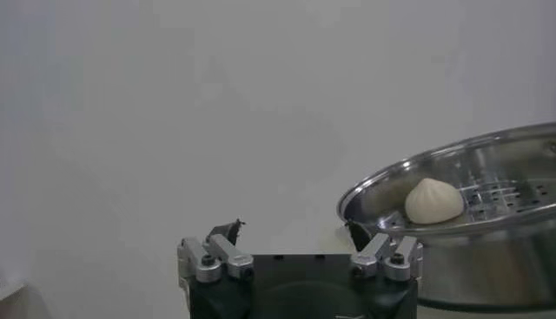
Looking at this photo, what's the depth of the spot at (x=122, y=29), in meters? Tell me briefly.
It's 0.549m away.

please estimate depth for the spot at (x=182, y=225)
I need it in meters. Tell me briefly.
I'd estimate 0.593m.

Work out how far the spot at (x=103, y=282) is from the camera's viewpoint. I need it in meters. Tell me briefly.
I'd say 0.598m.

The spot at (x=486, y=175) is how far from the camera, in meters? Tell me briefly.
That's 0.408m.

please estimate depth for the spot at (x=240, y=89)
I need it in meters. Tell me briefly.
0.570m from the camera.

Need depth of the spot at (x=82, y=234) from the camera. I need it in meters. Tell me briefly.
It's roughly 0.586m from the lens.

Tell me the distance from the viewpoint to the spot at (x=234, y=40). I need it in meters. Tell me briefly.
Close to 0.560m.

